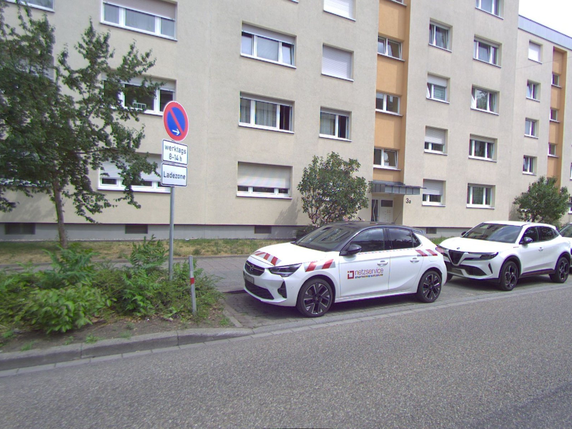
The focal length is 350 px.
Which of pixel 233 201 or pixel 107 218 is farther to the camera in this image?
pixel 233 201

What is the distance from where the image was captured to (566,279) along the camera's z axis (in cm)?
914

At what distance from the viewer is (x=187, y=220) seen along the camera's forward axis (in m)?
13.9

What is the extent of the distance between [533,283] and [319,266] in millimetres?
6440

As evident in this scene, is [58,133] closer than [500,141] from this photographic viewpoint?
Yes

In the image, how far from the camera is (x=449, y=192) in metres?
19.7

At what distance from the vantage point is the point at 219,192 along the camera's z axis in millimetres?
14311

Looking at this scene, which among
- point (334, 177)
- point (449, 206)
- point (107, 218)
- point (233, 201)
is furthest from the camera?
point (449, 206)

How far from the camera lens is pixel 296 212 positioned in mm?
15783

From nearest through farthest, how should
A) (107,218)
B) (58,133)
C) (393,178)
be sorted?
(58,133), (107,218), (393,178)

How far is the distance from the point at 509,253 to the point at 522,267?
678 millimetres

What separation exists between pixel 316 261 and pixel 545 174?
31326 millimetres

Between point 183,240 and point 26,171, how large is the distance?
4.79 m

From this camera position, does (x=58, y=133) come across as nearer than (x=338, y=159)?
Yes

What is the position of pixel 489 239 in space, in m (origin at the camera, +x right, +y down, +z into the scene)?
(4.98, 0.58, 8.40)

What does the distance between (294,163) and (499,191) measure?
47.1 ft

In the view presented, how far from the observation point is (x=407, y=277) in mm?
6310

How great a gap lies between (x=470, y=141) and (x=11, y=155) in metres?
21.4

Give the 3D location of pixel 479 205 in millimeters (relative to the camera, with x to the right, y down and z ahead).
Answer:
(11683, -543, 20746)

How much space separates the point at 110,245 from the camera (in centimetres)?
1094

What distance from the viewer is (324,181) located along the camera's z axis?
47.6 ft

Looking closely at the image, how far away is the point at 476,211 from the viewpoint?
20681 mm

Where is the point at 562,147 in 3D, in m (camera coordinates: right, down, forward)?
(23.18, -5.38, 28.45)
